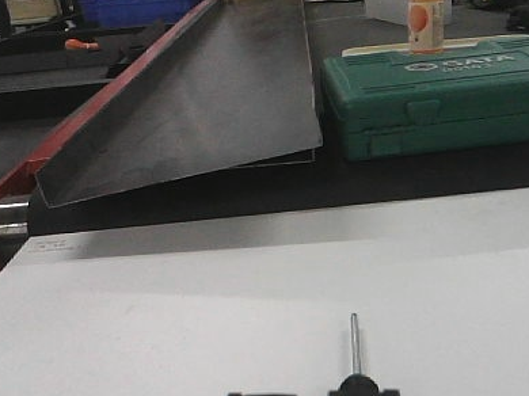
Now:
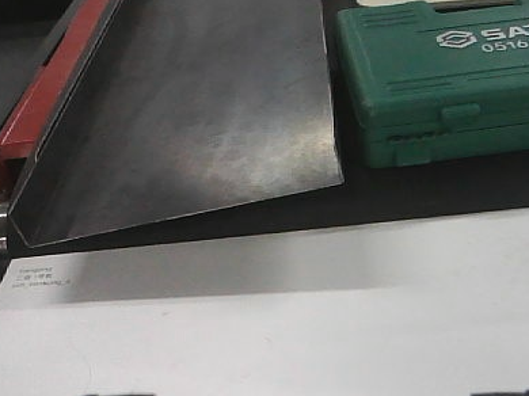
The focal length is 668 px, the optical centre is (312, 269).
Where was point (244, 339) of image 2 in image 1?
[234, 273]
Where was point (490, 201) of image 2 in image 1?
[454, 186]
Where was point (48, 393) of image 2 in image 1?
[55, 310]
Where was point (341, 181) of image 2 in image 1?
[320, 143]
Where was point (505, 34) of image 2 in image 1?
[462, 63]
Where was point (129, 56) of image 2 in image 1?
[144, 107]
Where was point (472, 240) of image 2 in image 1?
[439, 210]
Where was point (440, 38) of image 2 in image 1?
[408, 67]
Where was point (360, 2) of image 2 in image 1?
hidden
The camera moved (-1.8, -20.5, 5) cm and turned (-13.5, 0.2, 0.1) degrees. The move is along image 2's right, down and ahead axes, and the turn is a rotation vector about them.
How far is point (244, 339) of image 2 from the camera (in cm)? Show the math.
Match in image 1: (234, 273)
Lens distortion: small
Without the rotation = (234, 273) rotated by (13.5, -0.2, -0.1) degrees = (229, 113)
Shift in y = 113 - 339 = -226 px
Pixels from centre = 113 - 269 = -156 px
Depth = (focal length × move down - pixels from centre × move ahead) / shift = (668 × (-20.5) - (-156) × 5) / (-226) = (-13694 - (-780)) / (-226) = -12914 / (-226) = 57.1 cm
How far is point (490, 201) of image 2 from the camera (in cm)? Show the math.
Match in image 1: (454, 186)
Lens distortion: small
Without the rotation = (454, 186) rotated by (13.5, -0.2, -0.1) degrees = (460, 18)
Shift in y = 18 - 201 = -183 px
Pixels from centre = 18 - 269 = -251 px
Depth = (focal length × move down - pixels from centre × move ahead) / shift = (668 × (-20.5) - (-251) × 5) / (-183) = (-13694 - (-1255)) / (-183) = -12439 / (-183) = 68.0 cm
